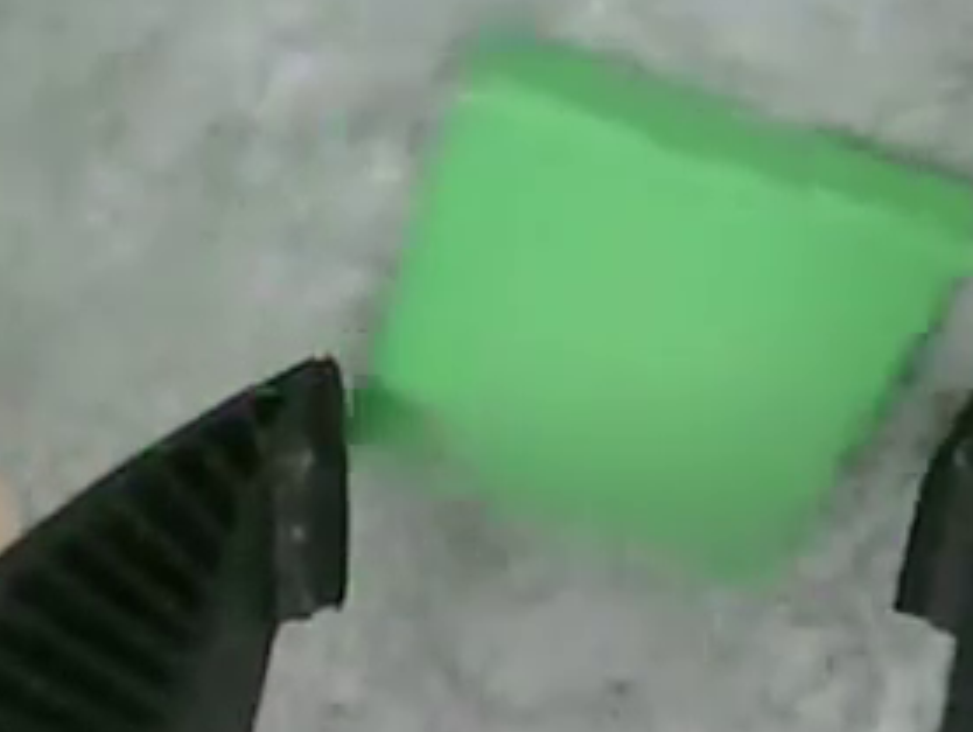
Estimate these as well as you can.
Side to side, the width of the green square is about 38 mm.
